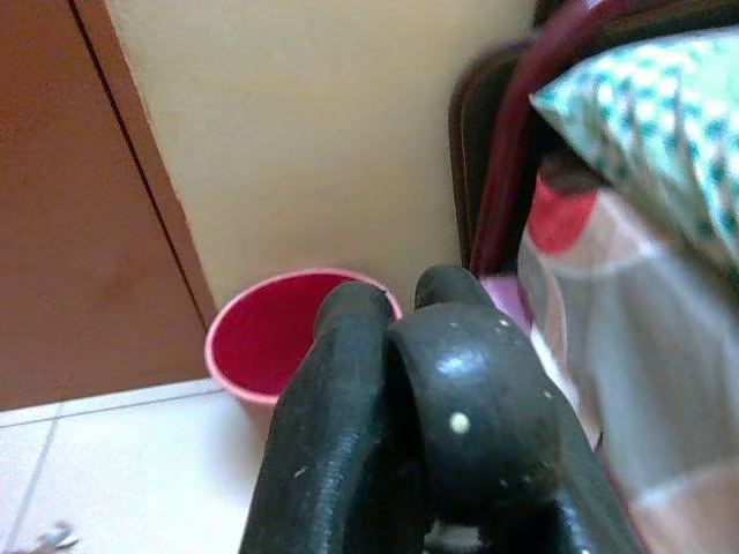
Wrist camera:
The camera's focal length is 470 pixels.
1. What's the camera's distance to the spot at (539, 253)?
59.0 cm.
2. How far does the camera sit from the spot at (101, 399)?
The depth is 96.9 cm.
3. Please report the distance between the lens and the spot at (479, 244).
Around 72.1 cm.
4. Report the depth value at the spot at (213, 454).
Around 87.9 cm.
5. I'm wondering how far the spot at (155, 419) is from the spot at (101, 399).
roughly 13.6 cm
